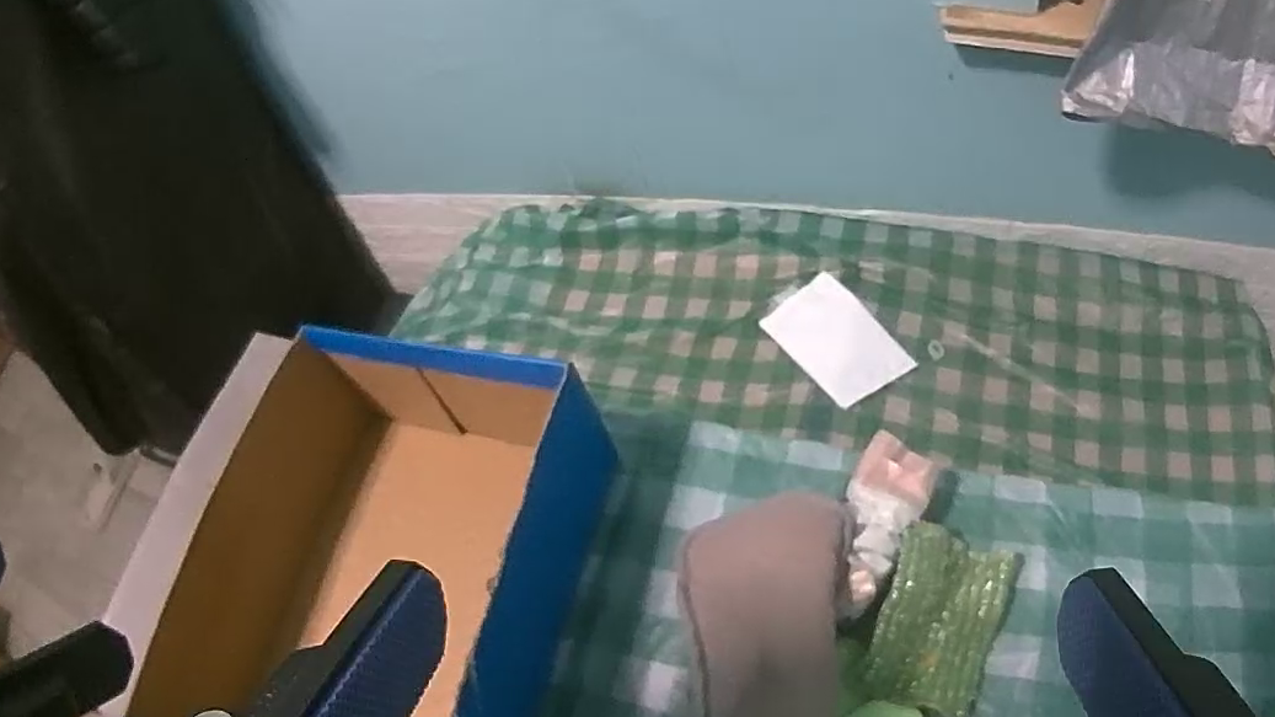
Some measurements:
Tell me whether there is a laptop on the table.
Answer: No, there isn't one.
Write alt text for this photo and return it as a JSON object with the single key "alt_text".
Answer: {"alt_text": "An open cardboard box beside a few soft-looking items on a green checked table covering, against a blue wall."}
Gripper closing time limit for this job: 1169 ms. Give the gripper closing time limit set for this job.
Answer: 1169 ms
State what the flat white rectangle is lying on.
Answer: The white rectangle is lying on a green checked cloth.
How wide does the white card located at (837, 340) measure? In centimetres, please. Roughly is fine.
Answer: approx. 12 cm
